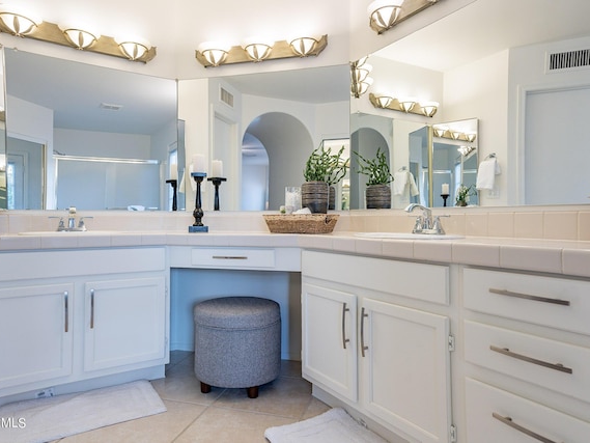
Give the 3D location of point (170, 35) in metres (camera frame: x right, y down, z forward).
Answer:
(-0.85, -1.26, 2.58)

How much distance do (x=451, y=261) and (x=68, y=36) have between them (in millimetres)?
2501

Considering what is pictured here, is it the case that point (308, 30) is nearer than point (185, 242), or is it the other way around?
point (185, 242)

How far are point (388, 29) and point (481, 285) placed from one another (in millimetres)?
1576

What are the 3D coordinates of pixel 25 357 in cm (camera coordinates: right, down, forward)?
(-122, 61, 169)

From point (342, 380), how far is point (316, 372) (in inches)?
7.6

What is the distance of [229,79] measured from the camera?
2.52m

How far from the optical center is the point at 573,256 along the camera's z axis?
2.97 ft

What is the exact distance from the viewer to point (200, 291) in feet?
8.47

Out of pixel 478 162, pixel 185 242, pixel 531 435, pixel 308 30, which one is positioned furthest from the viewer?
pixel 308 30

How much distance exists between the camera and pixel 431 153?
1.90 meters

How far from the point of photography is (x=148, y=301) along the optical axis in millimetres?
1985

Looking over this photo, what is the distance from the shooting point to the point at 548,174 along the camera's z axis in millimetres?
1455

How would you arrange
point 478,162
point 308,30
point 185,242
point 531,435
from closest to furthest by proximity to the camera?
point 531,435 < point 478,162 < point 185,242 < point 308,30

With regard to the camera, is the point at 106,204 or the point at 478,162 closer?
the point at 478,162

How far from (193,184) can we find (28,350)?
4.24 ft

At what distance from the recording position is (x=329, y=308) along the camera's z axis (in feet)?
5.58

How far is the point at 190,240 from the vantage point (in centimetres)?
200

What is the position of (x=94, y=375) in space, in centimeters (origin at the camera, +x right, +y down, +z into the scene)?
(-98, 75, 185)

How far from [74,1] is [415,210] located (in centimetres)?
239

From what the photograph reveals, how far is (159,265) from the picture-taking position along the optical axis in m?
2.01

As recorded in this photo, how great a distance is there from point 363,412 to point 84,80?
2.45m
